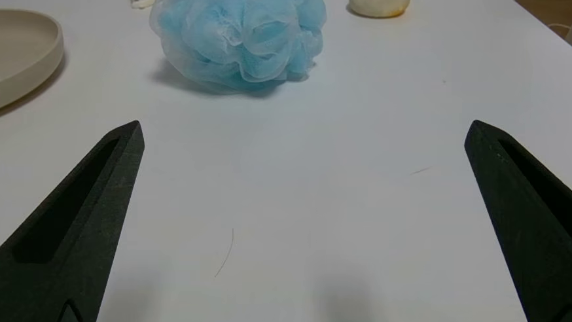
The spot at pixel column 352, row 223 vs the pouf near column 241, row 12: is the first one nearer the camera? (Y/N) Y.
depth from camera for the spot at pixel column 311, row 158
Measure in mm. The camera is 303mm from the spot at pixel column 311, row 158.
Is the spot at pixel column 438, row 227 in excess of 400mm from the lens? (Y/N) N.
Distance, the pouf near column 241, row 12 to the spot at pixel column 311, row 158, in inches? Approximately 4.7in.
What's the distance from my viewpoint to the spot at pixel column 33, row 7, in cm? Looks like 52.2cm.
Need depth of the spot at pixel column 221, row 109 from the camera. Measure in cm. About 34.8cm.
